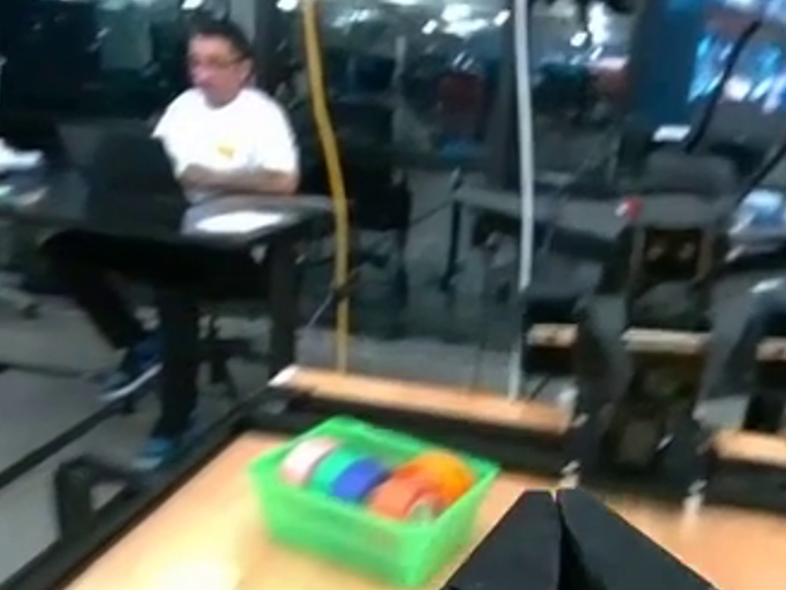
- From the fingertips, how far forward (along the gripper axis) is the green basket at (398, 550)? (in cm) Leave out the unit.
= 34.8
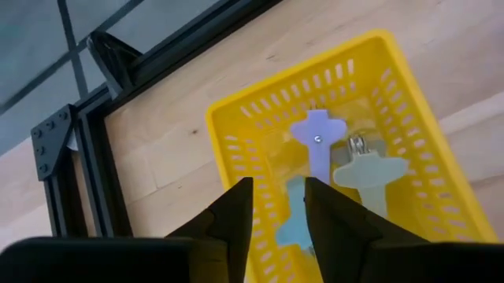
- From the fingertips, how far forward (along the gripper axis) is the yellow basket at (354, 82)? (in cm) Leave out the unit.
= 7.3
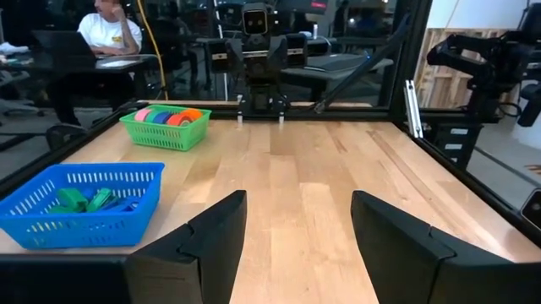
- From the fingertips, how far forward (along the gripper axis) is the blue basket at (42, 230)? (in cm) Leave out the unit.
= 14.8
